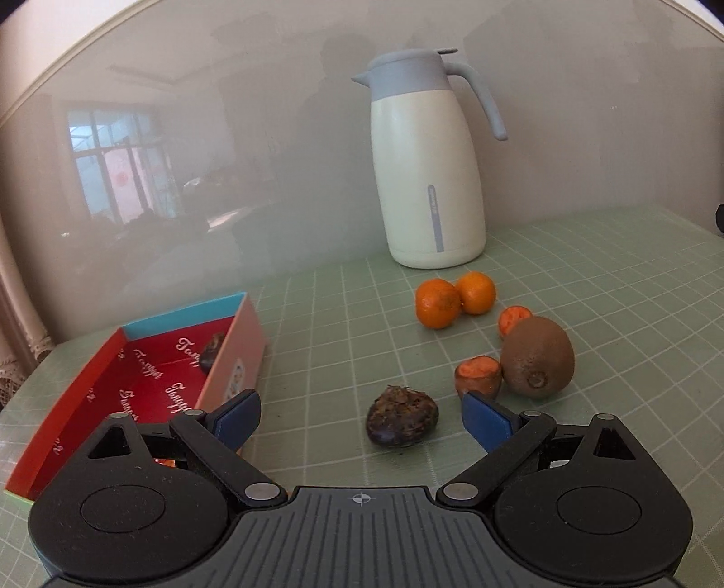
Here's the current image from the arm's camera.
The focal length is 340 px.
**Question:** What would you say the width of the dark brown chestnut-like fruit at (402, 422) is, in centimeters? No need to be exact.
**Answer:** ~4 cm

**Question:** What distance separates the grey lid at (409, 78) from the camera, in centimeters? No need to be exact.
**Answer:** ~30 cm

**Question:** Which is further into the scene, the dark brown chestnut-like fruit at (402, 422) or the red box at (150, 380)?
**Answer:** the red box

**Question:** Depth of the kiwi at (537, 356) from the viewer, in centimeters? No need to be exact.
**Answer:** ~17 cm

